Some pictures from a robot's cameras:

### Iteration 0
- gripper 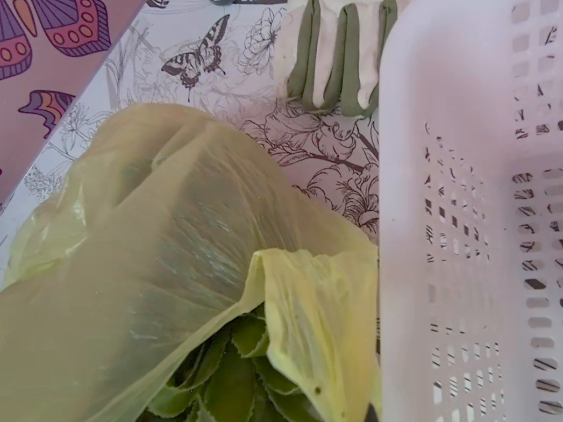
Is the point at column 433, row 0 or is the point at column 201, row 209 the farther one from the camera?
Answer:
The point at column 201, row 209.

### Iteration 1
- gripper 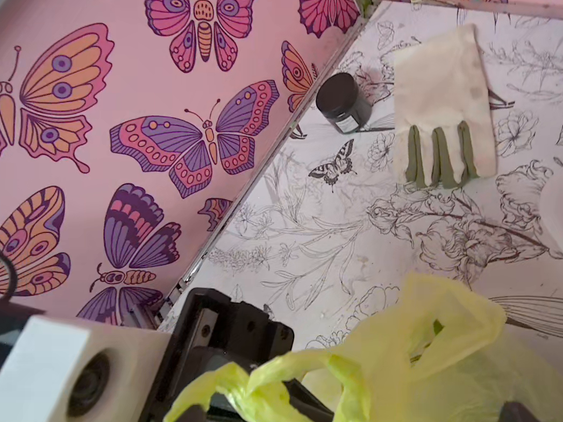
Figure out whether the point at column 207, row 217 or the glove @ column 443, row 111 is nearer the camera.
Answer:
The glove @ column 443, row 111.
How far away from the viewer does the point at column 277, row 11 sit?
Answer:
26.3 inches.

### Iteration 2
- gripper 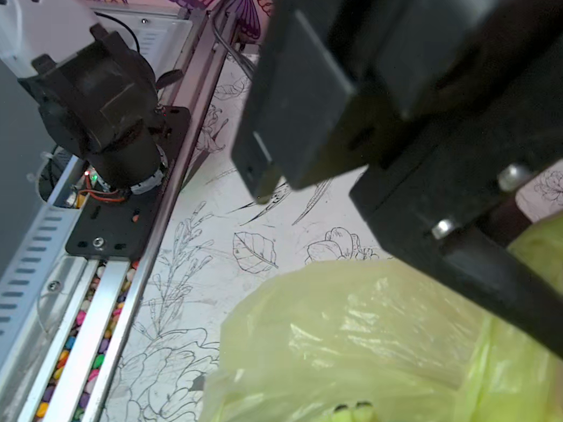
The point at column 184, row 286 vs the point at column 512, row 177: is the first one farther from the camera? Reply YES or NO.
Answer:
YES.
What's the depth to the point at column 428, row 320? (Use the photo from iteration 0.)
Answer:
4.7 inches.

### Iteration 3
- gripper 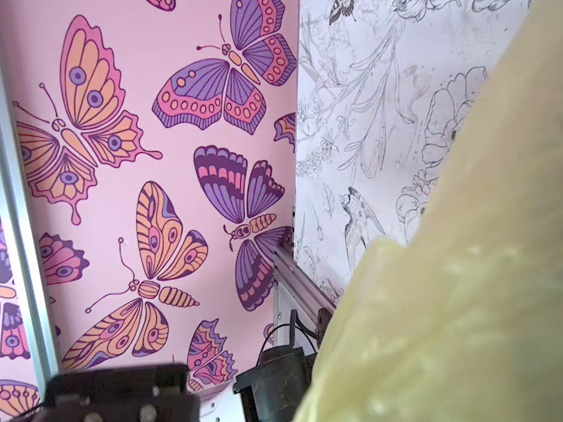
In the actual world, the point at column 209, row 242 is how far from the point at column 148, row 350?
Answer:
8.6 inches.

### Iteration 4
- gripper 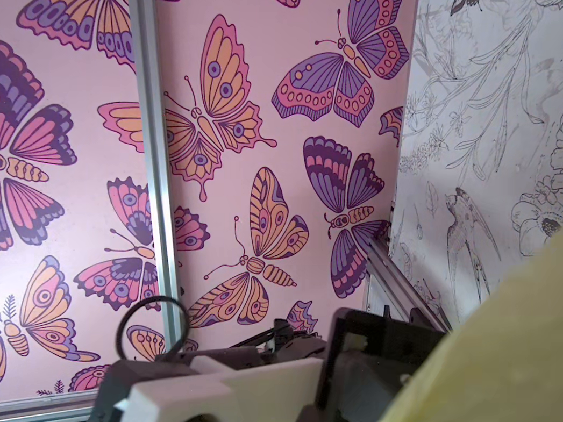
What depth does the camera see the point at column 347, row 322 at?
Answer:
6.5 inches.
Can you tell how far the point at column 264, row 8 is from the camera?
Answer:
22.8 inches.
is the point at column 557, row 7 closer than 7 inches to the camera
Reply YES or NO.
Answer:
NO.
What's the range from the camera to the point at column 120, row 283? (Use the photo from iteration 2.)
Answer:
15.2 inches.
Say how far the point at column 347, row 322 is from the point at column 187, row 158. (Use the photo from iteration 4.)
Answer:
20.7 inches.
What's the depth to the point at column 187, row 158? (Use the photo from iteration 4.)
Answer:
25.3 inches.
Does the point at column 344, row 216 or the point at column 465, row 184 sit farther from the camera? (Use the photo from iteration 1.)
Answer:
The point at column 344, row 216.
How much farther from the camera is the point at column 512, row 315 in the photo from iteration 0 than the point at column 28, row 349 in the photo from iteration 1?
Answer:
2.3 inches.
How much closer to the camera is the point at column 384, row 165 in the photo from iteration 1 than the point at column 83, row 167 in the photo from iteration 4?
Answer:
4.9 inches.
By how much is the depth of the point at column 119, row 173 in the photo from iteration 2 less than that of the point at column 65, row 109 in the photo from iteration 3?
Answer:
7.0 inches.
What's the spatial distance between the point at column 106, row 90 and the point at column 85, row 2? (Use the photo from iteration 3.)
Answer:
4.1 inches.
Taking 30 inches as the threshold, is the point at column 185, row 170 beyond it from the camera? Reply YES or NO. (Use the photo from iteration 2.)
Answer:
NO.
